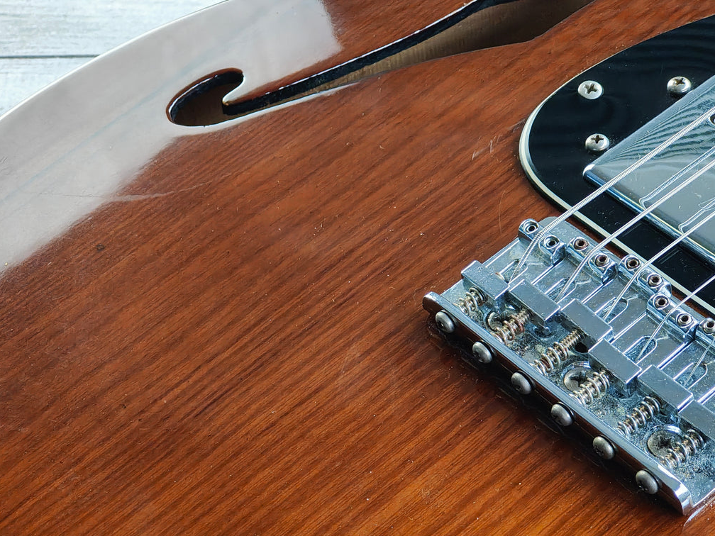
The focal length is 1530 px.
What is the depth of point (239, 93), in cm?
41.0
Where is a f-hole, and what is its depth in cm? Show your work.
Pixel: (204, 99)
Endpoints: (172, 122), (241, 75)
Apparent size = √((241 - 172)² + (122 - 75)²) = 83 px
Real size ≈ 2.3 cm
Depth = focal length · real size / apparent size = 1530 · 2.3 / 83 = 42.4 cm
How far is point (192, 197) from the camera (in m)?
0.39
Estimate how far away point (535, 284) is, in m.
0.36
